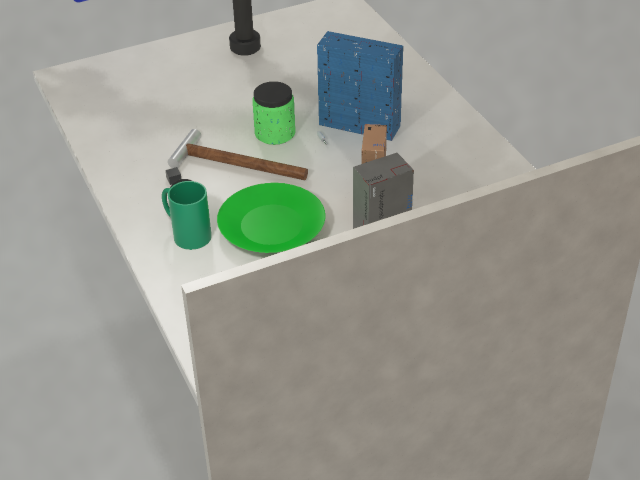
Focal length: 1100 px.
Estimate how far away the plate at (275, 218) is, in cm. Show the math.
Physical size ≈ 20.8 cm
Edge pixels: (217, 218), (324, 218)
Size in the image = 324 - 217 = 107 px
Depth = focal length · physical size / size in the image = 1100 · 20.8 / 107 = 213.8 cm
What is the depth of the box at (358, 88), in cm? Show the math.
Physical size ≈ 20.9 cm
Edge pixels: (357, 132), (360, 37)
Size in the image = √((360 - 357)² + (132 - 37)²) = 95 px
Depth = focal length · physical size / size in the image = 1100 · 20.9 / 95 = 242.0 cm
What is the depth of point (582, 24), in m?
3.975
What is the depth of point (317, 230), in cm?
210.6
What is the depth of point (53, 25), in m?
4.042
